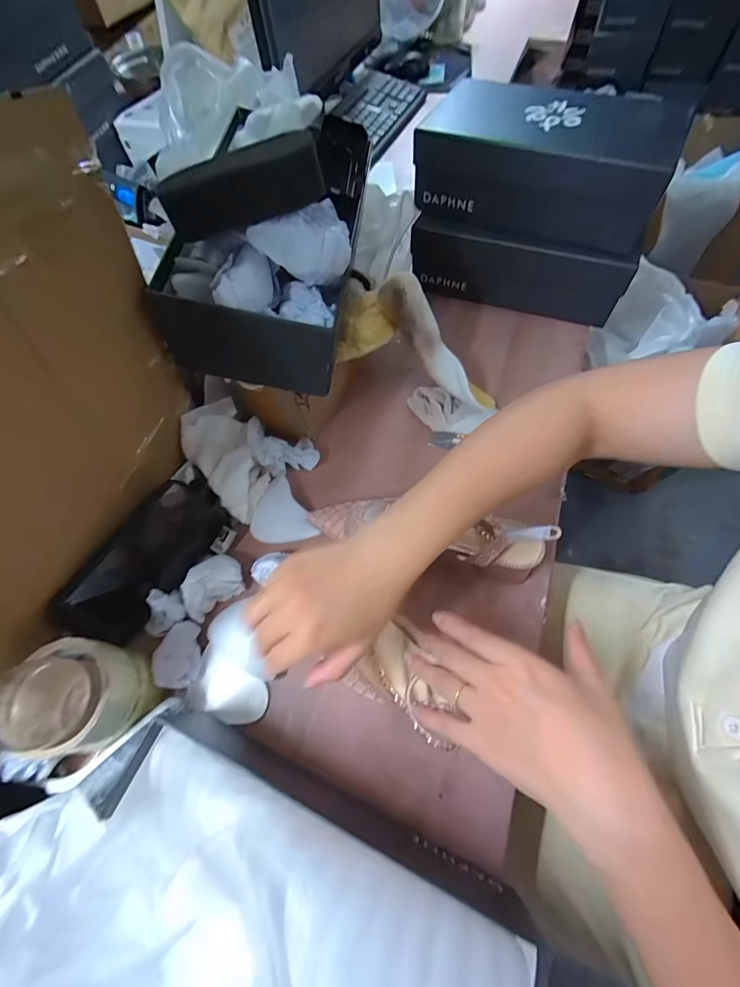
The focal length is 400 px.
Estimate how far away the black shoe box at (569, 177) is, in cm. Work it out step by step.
Endpoints: (413, 145), (671, 179)
True size ≈ 34.3 cm
Size in the image = √((671 - 413)² + (179 - 145)²) = 260 px
Depth = focal length × true size / size in the image = 400 × 34.3 / 260 = 52.8 cm
